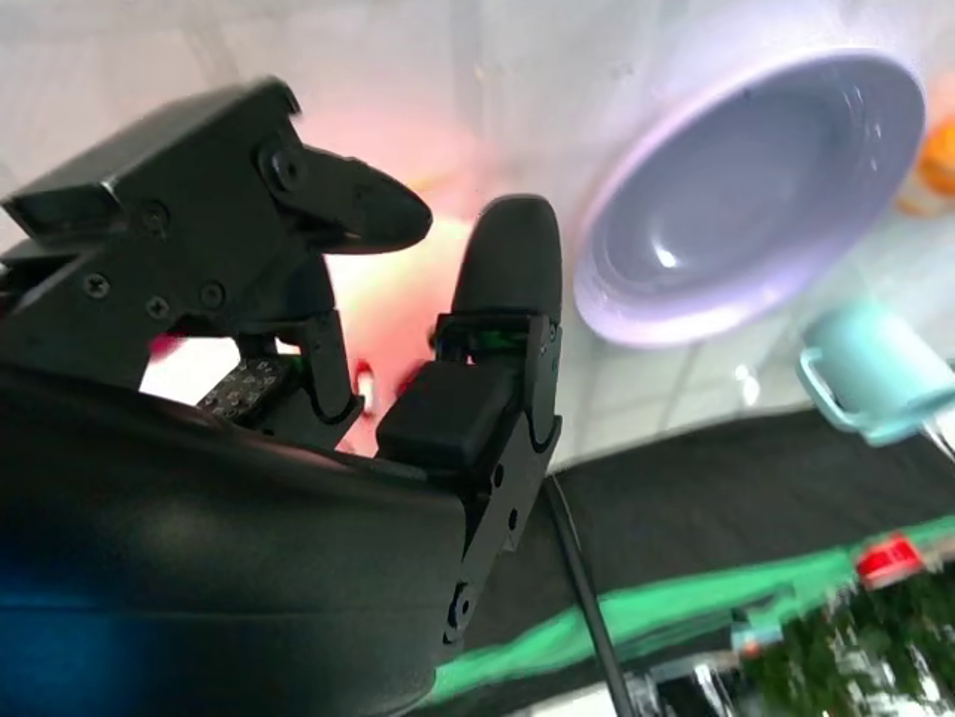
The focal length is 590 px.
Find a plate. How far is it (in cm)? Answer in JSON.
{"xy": [746, 196], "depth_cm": 33.2}
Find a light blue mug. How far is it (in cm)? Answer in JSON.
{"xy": [881, 381], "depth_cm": 42.4}
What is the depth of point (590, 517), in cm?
87.4
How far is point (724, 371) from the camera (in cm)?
50.6
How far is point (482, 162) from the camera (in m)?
0.265
